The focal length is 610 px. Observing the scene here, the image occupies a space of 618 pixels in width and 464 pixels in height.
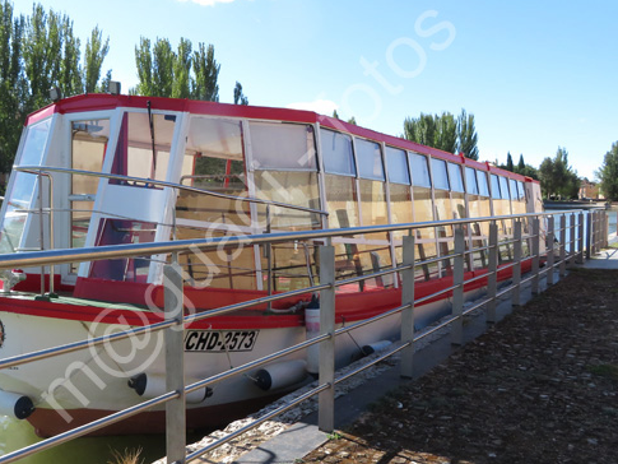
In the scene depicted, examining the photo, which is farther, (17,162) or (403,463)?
(17,162)

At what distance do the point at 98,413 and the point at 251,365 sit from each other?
9.99 feet

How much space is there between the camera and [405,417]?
4038 mm

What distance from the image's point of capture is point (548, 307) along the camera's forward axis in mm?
8083

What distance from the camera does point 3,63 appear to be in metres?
41.1

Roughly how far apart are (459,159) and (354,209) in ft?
14.0

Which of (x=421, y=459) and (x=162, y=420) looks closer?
(x=421, y=459)

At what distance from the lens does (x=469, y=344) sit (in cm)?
596

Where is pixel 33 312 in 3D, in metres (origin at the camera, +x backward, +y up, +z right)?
(-4.85, -0.67, -2.26)

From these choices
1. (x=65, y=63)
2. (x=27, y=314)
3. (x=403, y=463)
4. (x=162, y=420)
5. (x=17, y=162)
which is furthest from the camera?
(x=65, y=63)

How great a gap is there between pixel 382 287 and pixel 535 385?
3155 millimetres

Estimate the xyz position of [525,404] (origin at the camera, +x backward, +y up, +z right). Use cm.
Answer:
(-438, -119, 148)

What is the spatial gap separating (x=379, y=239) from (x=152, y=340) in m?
3.76

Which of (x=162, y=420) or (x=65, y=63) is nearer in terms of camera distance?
(x=162, y=420)

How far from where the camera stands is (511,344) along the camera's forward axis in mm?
6032

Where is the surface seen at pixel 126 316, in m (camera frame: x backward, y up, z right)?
(-4.90, -0.69, -1.49)

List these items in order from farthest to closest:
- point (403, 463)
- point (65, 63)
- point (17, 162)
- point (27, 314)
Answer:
point (65, 63), point (17, 162), point (27, 314), point (403, 463)

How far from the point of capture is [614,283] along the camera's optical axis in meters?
10.5

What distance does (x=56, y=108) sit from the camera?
638cm

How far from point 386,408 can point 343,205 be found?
11.1 ft

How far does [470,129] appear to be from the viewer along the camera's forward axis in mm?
74080

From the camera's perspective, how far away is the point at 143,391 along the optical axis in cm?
506

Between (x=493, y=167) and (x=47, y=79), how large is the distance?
37898 millimetres
